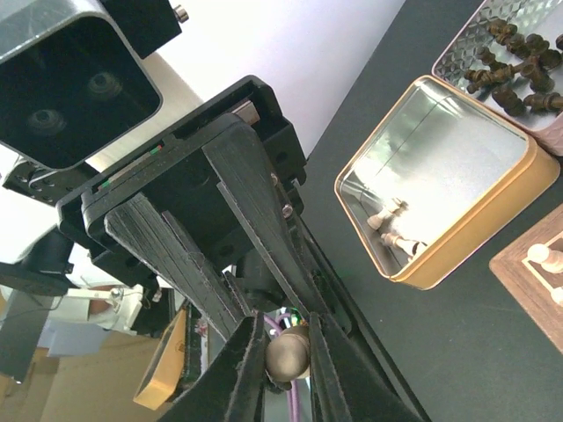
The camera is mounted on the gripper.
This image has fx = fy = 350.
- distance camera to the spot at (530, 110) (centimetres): 33.7
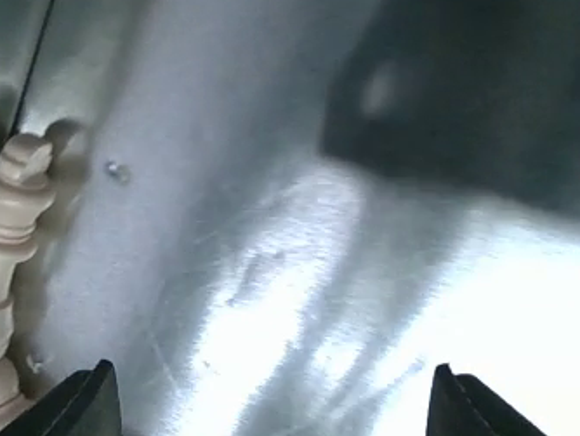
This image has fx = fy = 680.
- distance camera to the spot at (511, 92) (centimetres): 13.2
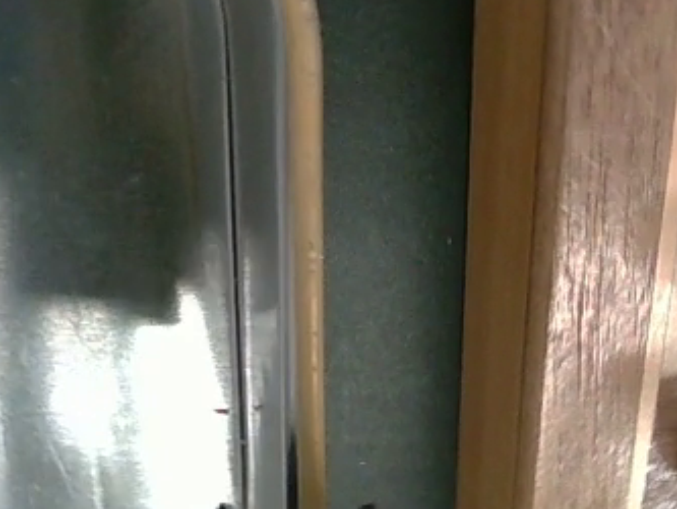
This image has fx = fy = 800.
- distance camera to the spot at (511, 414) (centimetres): 12.5
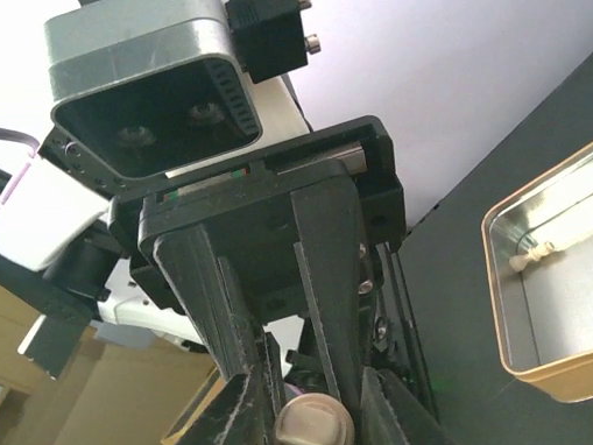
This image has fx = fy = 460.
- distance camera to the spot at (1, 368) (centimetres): 189.2
